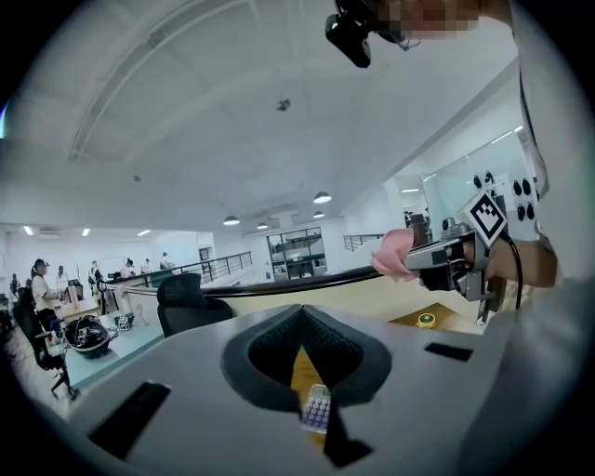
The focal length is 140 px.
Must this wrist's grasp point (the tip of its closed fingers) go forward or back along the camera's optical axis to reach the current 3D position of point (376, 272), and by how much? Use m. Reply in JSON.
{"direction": "forward", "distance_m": 0.539}

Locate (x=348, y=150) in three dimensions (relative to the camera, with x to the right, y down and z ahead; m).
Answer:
(1.268, -2.339, 3.322)

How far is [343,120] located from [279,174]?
2.326m

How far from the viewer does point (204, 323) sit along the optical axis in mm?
568

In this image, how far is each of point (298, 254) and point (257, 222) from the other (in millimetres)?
2373

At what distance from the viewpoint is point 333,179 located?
4570mm

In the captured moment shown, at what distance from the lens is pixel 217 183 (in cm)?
377.1

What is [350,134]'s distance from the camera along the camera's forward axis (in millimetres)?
2790

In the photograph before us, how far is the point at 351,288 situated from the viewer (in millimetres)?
630

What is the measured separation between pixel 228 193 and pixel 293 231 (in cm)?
308.1

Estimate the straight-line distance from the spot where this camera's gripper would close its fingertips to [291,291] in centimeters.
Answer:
59.6

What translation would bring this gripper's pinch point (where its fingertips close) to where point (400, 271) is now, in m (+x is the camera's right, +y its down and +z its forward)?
(0.145, 0.001, 0.078)

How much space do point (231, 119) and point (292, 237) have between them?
4880mm

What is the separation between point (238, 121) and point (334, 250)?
5275 millimetres

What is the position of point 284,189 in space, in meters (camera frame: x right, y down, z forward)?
(-0.577, -1.734, 4.913)

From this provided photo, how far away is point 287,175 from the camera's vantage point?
13.570 ft

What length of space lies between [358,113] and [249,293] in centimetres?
355.4

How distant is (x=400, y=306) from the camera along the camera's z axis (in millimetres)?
604

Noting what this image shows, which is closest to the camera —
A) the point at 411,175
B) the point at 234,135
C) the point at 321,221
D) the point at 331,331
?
the point at 331,331

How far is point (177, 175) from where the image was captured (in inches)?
110.27

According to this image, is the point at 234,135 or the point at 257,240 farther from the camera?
the point at 257,240

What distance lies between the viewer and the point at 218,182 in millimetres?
3745

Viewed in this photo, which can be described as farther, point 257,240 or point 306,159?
point 257,240

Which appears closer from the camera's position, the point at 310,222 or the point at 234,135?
the point at 234,135

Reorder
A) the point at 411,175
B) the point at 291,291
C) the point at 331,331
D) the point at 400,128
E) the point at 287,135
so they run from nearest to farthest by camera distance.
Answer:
the point at 331,331 → the point at 291,291 → the point at 400,128 → the point at 287,135 → the point at 411,175

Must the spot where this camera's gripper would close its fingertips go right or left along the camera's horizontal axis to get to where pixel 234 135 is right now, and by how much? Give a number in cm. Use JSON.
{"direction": "left", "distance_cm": 138.6}

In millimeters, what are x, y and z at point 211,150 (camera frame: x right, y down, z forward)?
(-2015, -1963, 2557)
